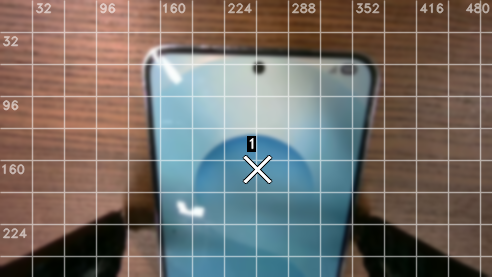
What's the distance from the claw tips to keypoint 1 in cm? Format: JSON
{"result_cm": 2.5}
